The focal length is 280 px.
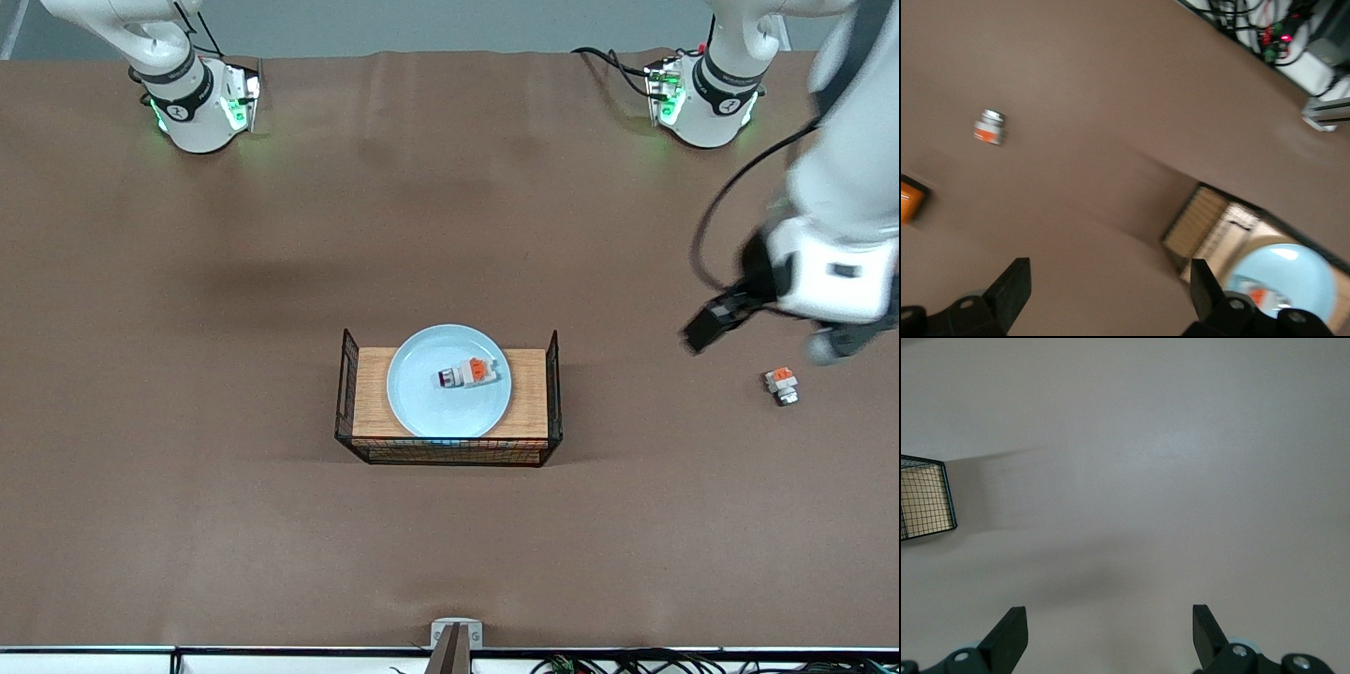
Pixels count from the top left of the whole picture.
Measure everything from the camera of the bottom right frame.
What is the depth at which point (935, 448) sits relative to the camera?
0.649 meters

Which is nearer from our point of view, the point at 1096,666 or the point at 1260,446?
the point at 1260,446

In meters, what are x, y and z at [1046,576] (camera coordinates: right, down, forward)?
(-0.187, 0.169, 0.666)

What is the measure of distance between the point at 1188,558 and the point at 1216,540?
0.078 m

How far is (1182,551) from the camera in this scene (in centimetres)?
65.3

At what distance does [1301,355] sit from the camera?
2.010ft

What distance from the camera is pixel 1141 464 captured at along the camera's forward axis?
0.641 metres

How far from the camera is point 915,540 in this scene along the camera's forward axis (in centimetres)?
66.3

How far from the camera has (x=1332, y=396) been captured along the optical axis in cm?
61.6

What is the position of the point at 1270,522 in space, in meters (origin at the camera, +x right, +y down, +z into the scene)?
(0.337, 0.039, 0.643)

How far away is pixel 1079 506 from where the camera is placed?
65.2cm

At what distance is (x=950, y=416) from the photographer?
2.113ft

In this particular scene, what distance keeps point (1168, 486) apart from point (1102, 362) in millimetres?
315

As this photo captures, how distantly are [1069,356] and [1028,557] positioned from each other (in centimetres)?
47.0

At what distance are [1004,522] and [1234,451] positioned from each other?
554 millimetres

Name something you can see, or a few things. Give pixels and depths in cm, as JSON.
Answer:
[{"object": "basket", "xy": [920, 507], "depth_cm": 61.2}]
